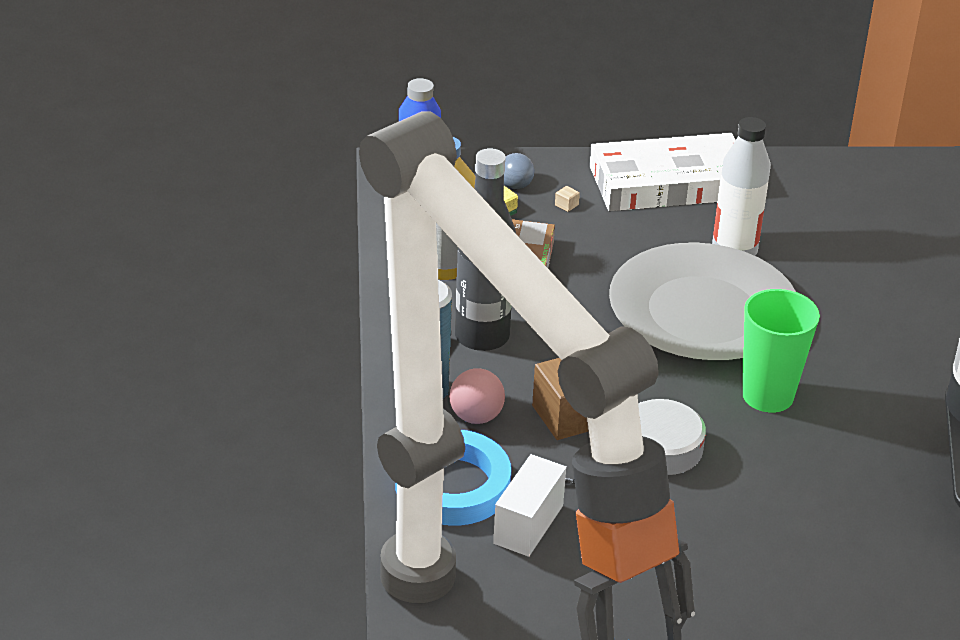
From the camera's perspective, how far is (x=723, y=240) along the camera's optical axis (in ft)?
7.719

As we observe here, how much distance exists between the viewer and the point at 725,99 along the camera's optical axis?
3.964m

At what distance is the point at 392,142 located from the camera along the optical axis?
1.639 m

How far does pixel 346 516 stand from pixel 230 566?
19.3 cm

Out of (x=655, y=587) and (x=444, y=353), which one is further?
(x=444, y=353)

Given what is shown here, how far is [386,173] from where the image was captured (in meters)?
1.653

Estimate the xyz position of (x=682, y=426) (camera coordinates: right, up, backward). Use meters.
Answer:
(0.204, -0.107, -2.081)

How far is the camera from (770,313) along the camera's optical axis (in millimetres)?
2149

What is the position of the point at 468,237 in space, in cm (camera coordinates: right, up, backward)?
(-0.9, 6.5, -163.5)

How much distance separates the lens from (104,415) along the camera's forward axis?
3.185 m

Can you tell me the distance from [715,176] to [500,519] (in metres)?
0.645

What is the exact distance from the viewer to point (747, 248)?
2.354 m

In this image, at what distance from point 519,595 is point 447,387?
11.44 inches

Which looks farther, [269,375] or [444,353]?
[269,375]

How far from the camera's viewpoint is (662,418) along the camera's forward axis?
2090 mm

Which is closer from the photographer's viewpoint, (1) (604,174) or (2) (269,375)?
(1) (604,174)

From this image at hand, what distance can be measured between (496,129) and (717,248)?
5.069 ft
